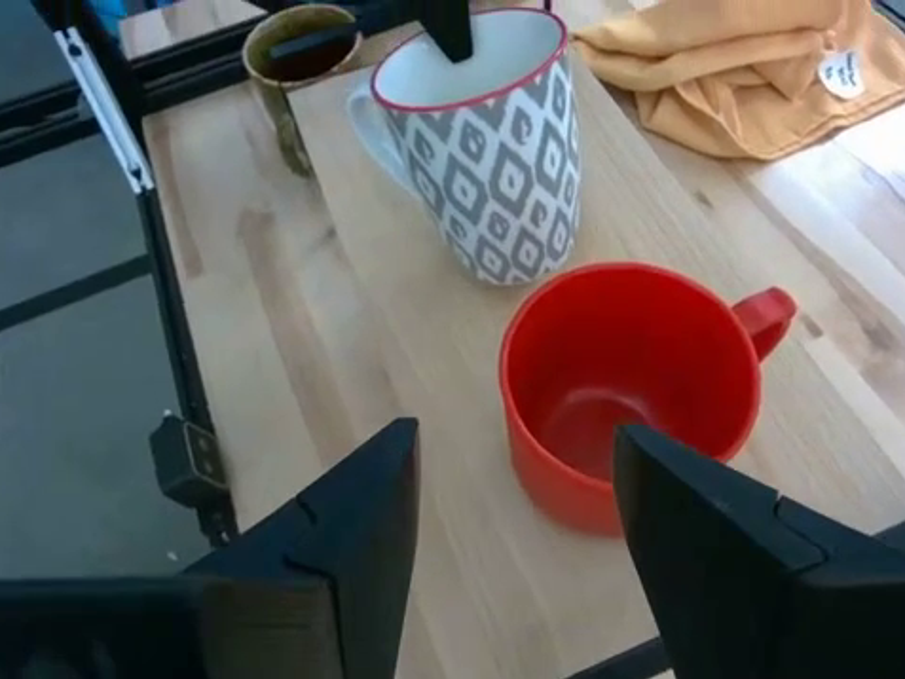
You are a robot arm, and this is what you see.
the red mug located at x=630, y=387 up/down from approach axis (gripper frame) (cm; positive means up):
-6
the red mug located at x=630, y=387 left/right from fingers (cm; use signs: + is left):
-6
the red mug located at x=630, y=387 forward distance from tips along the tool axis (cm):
16
